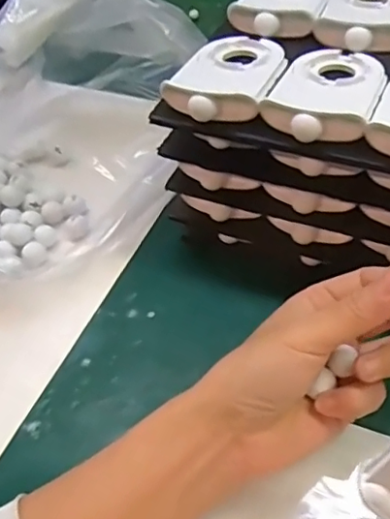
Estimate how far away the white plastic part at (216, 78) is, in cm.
34.2
